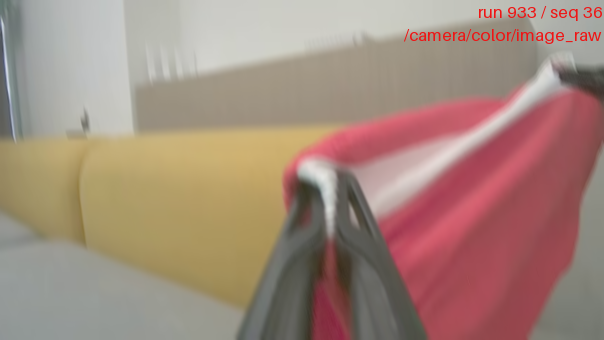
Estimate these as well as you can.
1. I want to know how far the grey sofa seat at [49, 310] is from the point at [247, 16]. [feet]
4.0 feet
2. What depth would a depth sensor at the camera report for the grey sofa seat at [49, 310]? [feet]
2.2 feet
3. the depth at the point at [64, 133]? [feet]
6.9 feet
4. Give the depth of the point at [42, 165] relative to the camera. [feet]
4.7 feet
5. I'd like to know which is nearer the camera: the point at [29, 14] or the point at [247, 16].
The point at [247, 16]
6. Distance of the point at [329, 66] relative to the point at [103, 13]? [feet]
4.2 feet
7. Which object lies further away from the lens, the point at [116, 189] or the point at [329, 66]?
The point at [116, 189]
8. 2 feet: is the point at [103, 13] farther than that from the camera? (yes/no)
Yes
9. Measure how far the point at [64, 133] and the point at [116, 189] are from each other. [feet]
4.4 feet
